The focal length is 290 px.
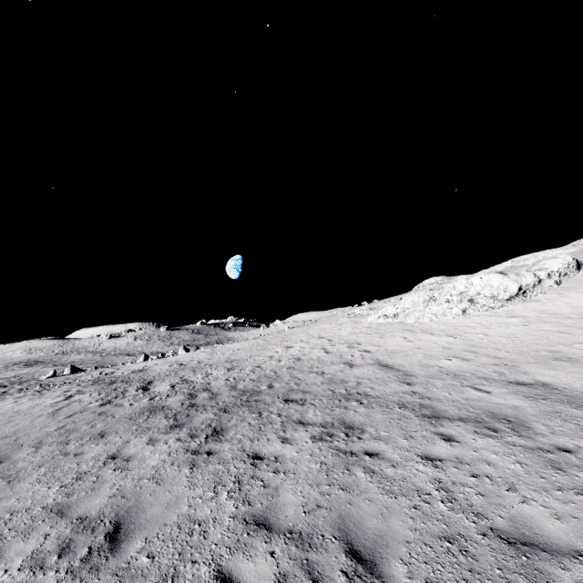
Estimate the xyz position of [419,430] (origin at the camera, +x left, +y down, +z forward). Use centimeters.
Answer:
(-342, 371, 779)

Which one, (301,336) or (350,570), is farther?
(301,336)

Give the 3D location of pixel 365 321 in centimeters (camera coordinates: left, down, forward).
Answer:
(-685, 273, 2691)

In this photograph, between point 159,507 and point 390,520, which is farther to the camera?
point 159,507

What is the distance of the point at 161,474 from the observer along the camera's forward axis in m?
6.89

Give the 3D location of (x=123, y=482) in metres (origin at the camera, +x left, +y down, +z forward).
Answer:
(3.84, 4.37, 6.67)

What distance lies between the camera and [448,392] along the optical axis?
10117 millimetres

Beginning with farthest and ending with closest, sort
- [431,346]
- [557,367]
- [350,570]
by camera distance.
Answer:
[431,346] → [557,367] → [350,570]

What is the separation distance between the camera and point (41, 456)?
28.0 ft

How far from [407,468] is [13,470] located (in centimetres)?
1017

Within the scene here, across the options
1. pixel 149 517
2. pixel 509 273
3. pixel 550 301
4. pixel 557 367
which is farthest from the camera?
pixel 509 273

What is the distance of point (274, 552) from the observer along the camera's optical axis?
446cm

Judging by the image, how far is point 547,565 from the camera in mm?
3986

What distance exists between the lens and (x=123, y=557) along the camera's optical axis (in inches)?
181

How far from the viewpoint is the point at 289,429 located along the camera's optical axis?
8.73 meters

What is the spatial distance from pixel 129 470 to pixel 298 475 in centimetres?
423

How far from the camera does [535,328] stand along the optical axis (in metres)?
15.4

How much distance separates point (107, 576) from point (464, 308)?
22.1m

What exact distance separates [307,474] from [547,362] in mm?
10879

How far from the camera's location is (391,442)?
291 inches

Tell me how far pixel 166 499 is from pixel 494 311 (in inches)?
837

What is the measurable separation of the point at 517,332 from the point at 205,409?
15.9 m

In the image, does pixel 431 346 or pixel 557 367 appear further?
pixel 431 346
